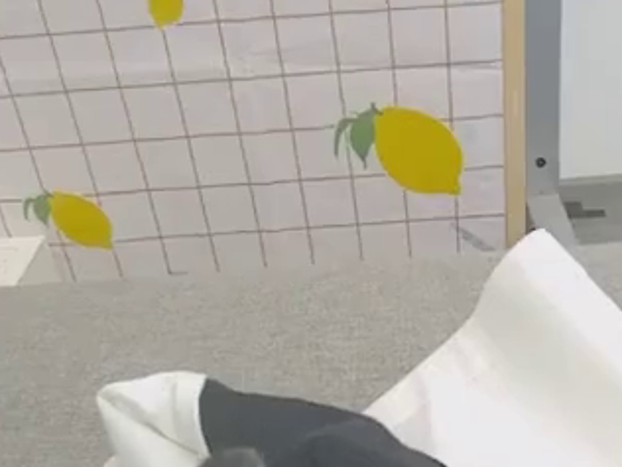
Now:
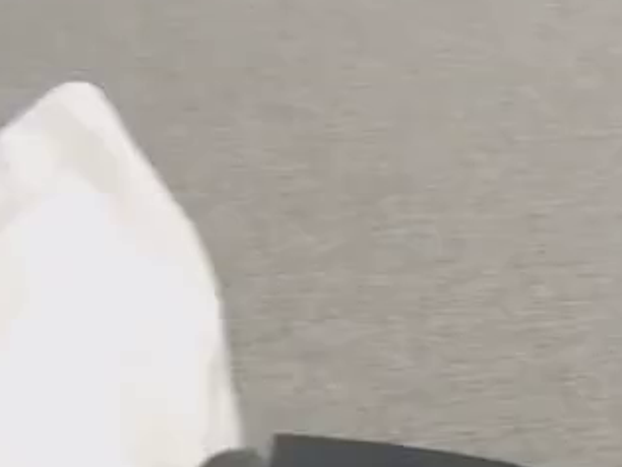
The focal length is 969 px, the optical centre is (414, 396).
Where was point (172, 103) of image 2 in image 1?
hidden
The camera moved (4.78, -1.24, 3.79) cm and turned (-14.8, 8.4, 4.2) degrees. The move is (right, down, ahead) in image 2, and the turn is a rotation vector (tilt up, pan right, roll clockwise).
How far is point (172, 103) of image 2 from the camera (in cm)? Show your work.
Same point in image 1: hidden, so can't triangulate
Depth by eye ≈ 30.8 cm
